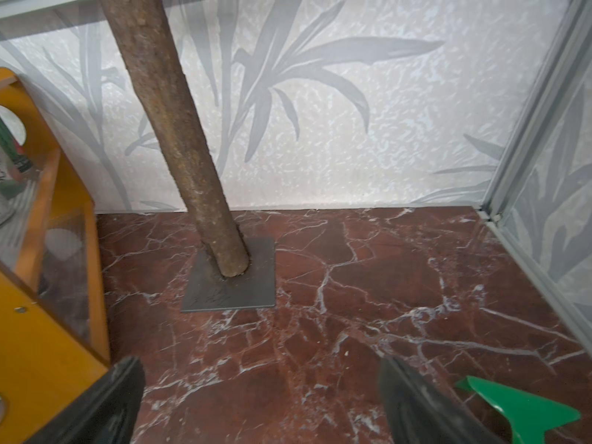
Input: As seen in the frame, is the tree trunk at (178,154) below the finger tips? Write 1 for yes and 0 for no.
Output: 0
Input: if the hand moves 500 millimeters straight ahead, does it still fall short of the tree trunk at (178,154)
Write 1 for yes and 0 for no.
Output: 0
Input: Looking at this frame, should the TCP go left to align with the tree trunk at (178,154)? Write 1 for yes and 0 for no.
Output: 1
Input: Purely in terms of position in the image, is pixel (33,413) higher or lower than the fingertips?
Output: lower
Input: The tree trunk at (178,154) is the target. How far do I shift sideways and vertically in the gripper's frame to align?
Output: left by 94 millimeters and up by 28 millimeters
